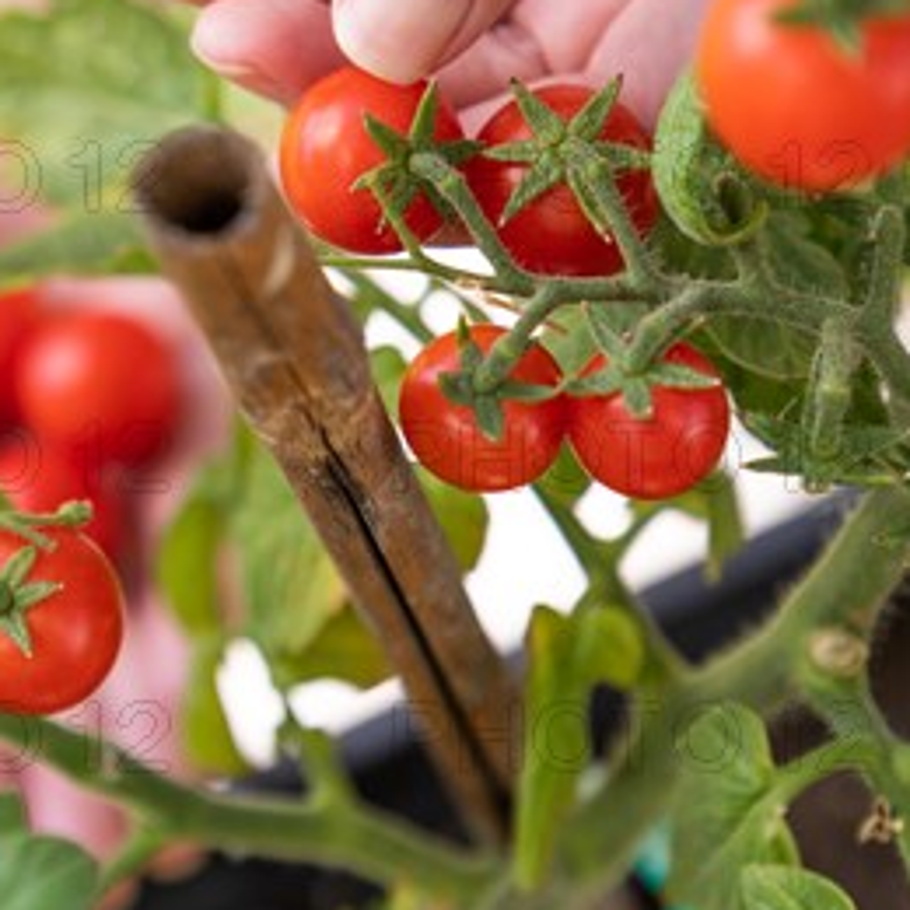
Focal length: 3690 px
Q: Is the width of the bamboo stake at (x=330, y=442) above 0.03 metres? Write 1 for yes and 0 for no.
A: 0
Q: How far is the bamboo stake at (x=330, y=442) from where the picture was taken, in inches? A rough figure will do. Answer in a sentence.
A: The depth of the bamboo stake at (x=330, y=442) is 19 inches.
